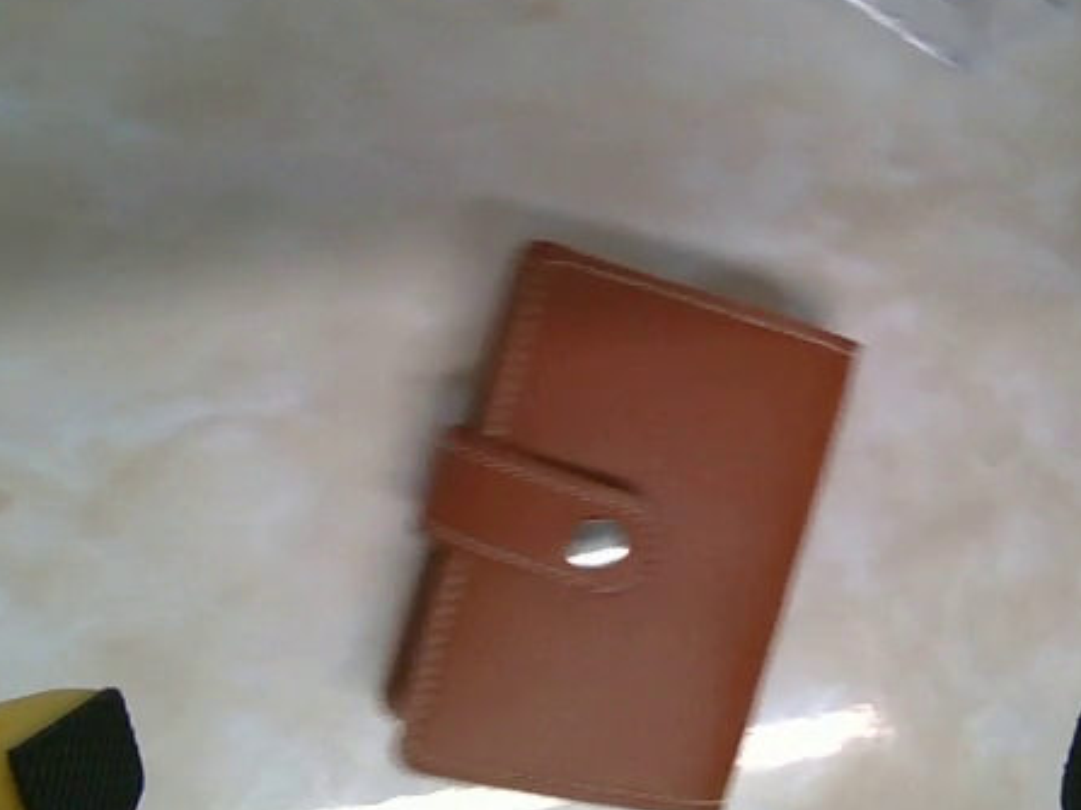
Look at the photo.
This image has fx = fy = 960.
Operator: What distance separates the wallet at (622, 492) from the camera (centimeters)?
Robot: 18.3 cm
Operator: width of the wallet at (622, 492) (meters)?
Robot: 0.076 m
